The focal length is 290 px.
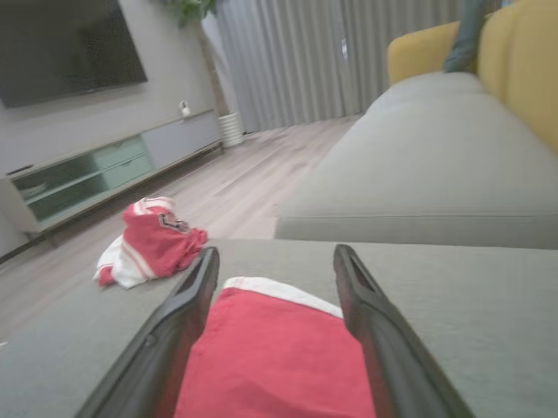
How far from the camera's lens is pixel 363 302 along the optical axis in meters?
0.080

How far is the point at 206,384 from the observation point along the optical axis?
0.585 feet

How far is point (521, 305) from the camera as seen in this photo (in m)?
0.231

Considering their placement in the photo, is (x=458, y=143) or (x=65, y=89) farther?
(x=65, y=89)

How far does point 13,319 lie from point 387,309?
162.7 cm

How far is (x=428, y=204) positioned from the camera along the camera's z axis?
0.503 m

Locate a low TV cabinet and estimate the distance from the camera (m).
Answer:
[104, 174], 2.128 m

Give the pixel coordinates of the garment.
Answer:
[272, 354]

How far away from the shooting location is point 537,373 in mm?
176

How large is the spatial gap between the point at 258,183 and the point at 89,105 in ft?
5.200

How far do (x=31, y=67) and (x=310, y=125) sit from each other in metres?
2.708

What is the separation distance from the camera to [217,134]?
3.268 meters

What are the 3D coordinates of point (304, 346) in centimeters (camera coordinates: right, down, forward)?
(1.7, 9.5, 19.0)

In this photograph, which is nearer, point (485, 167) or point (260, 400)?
point (260, 400)

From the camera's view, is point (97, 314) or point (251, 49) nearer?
point (97, 314)

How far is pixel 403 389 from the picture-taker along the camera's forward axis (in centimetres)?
5.6

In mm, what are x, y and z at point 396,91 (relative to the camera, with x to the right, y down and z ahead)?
(738, -737, 1867)

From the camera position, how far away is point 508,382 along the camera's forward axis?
175mm

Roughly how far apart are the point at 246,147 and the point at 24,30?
2043mm
